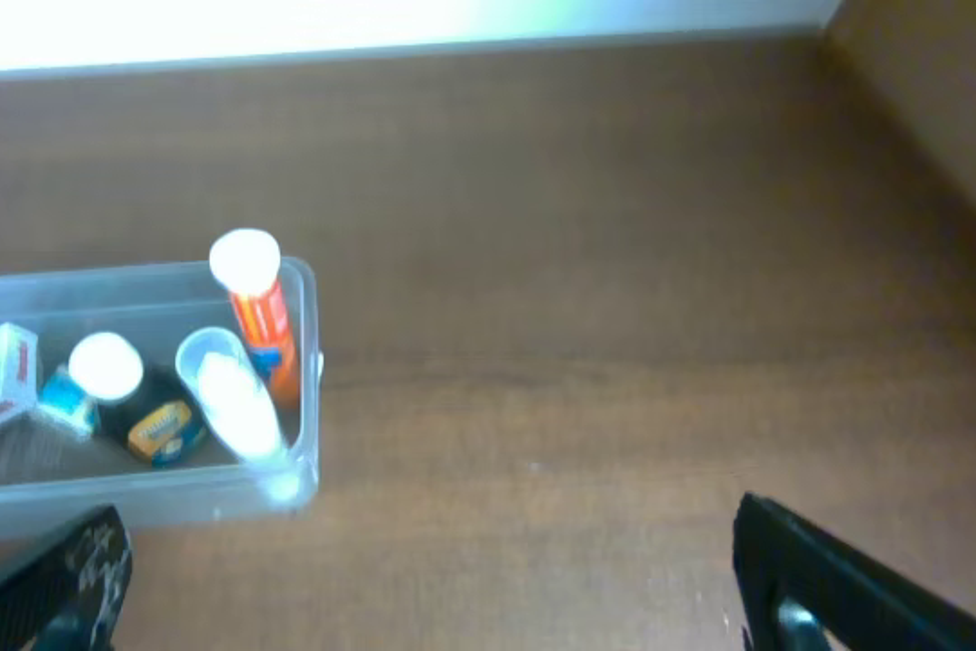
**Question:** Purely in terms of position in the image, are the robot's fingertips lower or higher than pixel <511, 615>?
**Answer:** higher

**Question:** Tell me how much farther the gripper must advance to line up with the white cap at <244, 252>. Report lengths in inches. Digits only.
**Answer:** 8.3

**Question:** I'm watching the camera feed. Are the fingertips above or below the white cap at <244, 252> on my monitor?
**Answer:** below

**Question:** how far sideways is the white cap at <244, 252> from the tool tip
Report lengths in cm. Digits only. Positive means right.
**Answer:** -8.3

